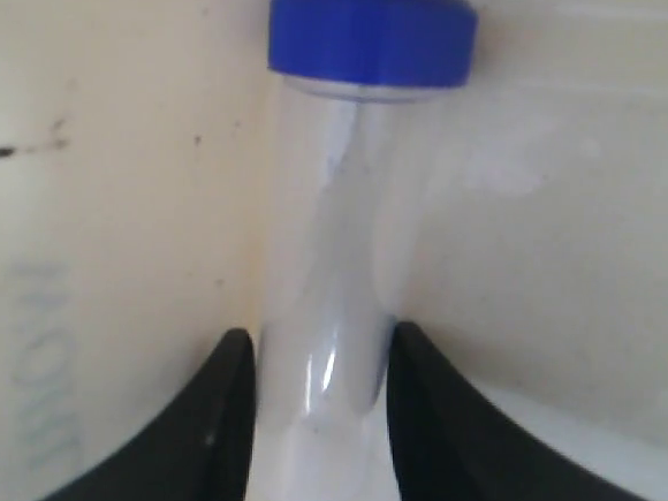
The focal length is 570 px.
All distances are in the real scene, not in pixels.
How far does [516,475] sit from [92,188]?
0.069 m

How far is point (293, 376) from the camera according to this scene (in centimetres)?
11.4

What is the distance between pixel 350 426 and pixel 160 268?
51 millimetres

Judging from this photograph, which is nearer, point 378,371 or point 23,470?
point 23,470

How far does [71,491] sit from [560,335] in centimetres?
8.1

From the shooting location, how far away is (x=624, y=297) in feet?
0.323

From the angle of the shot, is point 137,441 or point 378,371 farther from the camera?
point 378,371

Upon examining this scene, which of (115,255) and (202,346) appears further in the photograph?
(202,346)

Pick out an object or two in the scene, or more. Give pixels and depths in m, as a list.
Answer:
- blue-capped tube [327, 253]: 0.102 m

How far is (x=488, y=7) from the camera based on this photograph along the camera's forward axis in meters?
0.091

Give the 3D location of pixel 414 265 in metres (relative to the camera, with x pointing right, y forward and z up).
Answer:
(0.016, 0.111, -0.003)

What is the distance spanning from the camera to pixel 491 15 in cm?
9.1

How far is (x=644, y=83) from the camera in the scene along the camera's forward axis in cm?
8.7

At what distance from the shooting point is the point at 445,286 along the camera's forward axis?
11.0 centimetres

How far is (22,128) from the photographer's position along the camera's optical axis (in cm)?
7.0

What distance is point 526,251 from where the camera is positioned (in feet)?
0.335

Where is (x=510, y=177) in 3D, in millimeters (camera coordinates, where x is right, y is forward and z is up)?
(31, 99, 13)
